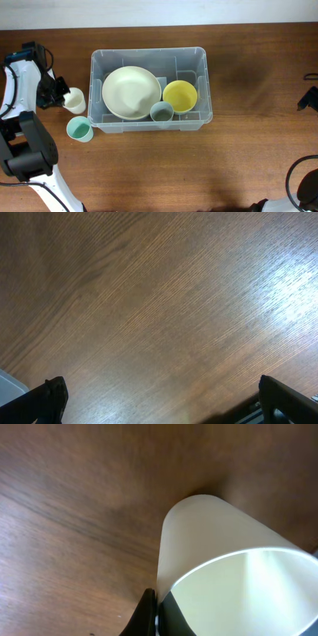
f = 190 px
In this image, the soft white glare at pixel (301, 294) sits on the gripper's right.
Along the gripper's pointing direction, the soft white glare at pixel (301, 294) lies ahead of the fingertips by 173 millimetres.
